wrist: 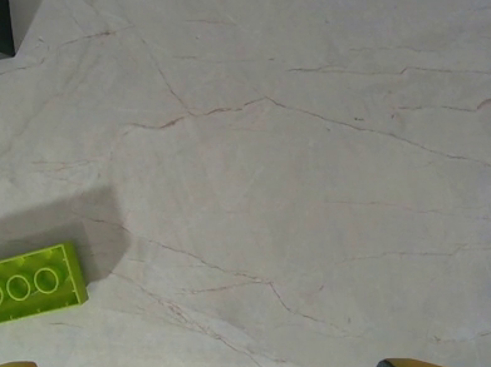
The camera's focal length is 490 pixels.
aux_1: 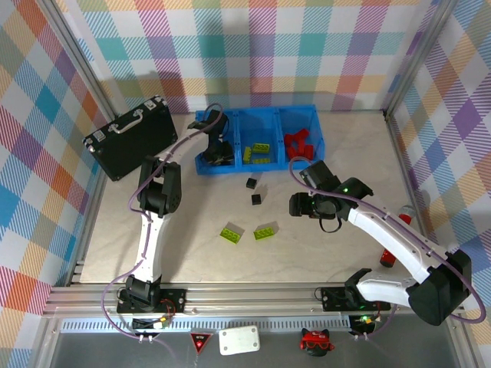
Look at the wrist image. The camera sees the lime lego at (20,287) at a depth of 23.9 centimeters.
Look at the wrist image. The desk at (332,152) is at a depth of 22.8 centimeters.
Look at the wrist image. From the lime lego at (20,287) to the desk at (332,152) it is 16.7 centimeters.
